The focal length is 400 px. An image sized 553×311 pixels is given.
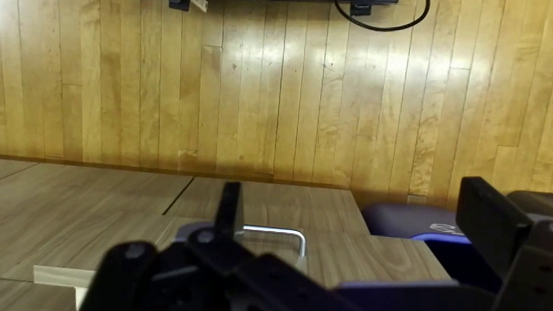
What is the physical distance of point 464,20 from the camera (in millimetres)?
1111

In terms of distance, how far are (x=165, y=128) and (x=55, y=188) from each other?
35.2 centimetres

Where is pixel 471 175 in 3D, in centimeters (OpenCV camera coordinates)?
(59.0, 5.9, 122.5)

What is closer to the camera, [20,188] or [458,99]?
[20,188]

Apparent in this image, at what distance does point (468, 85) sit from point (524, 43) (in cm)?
18.0

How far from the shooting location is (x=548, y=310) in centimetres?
8.1

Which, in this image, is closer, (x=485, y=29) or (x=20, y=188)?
(x=20, y=188)

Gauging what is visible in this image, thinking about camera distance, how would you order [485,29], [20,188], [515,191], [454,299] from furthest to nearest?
[515,191], [485,29], [20,188], [454,299]

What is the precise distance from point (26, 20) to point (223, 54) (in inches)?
22.56

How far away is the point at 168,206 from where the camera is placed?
35.62 inches

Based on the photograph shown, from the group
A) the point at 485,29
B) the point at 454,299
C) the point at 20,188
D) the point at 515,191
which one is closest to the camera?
the point at 454,299

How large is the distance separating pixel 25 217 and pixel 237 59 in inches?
25.99

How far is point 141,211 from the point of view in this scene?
85.4 centimetres

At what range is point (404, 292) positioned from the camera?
0.096 metres

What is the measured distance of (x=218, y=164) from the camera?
122.6cm

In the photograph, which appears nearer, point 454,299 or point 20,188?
point 454,299

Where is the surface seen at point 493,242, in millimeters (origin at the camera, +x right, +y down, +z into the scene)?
(73, 29, 135)

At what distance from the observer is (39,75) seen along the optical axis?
3.862 ft

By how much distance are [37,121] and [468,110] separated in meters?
1.270

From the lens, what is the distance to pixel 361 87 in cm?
116.5

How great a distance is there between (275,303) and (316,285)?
0.037ft

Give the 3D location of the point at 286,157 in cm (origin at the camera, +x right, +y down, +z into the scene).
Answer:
(2.9, 0.6, 122.1)

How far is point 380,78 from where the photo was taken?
115.7 centimetres
